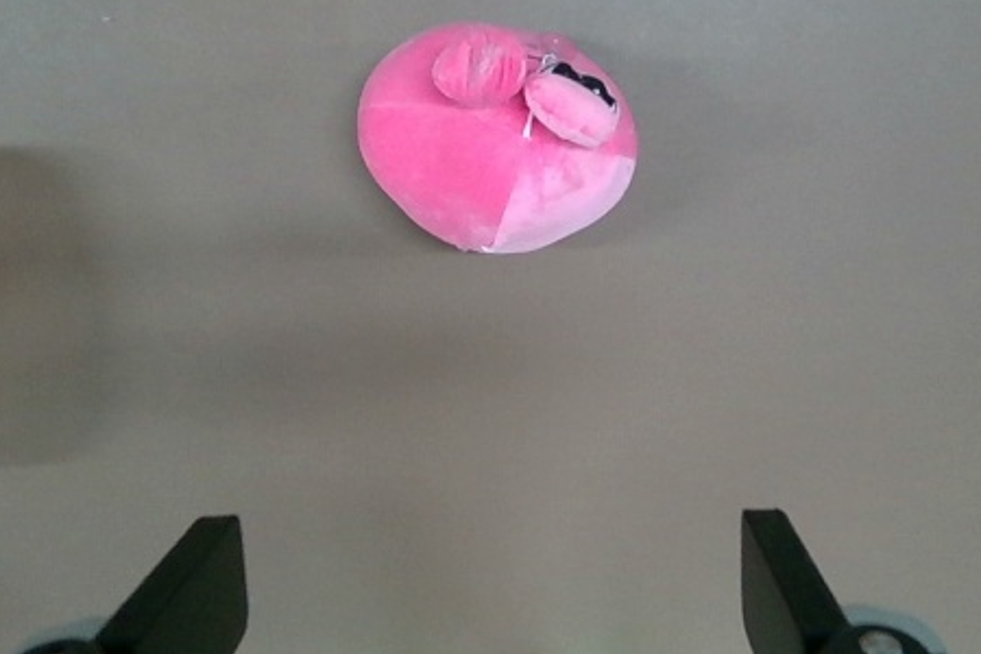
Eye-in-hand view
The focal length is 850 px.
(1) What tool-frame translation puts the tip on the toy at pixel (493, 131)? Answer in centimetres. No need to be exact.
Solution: 2 cm left, 7 cm up, 34 cm forward
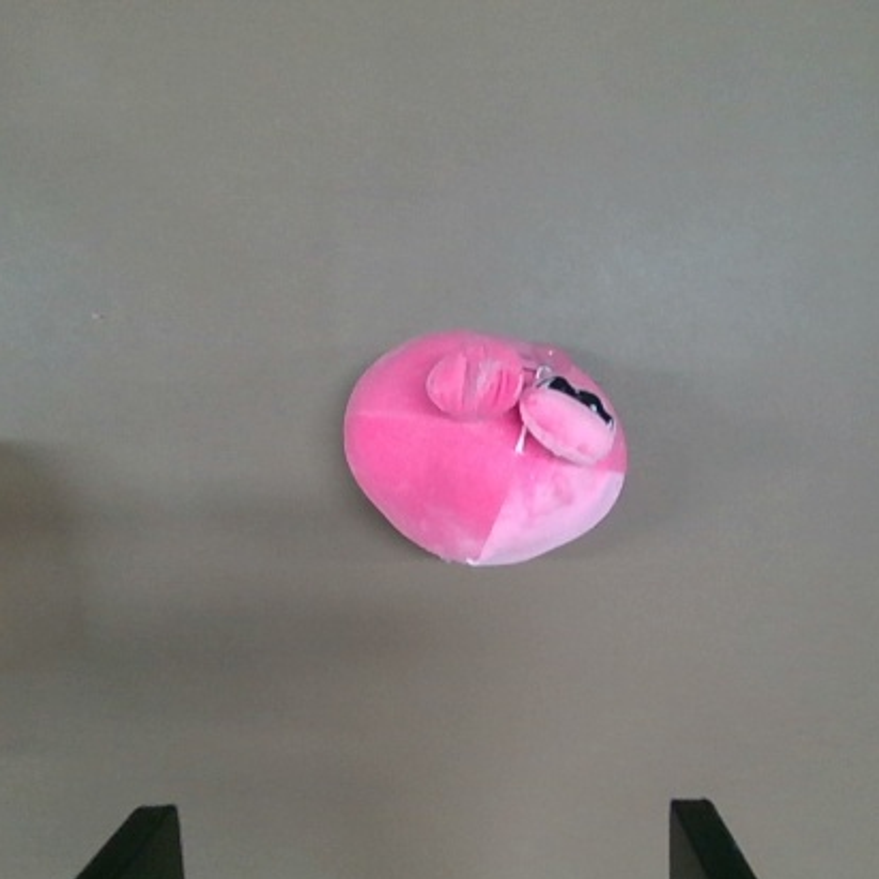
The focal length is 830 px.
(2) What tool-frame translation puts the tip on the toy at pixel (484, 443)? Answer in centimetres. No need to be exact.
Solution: 2 cm right, 6 cm up, 32 cm forward
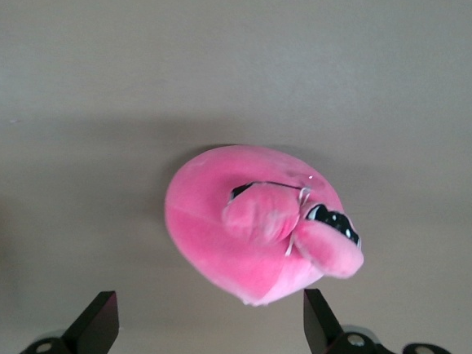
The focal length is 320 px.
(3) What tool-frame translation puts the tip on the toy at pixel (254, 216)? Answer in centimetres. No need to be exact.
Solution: 3 cm right, 3 cm up, 6 cm forward
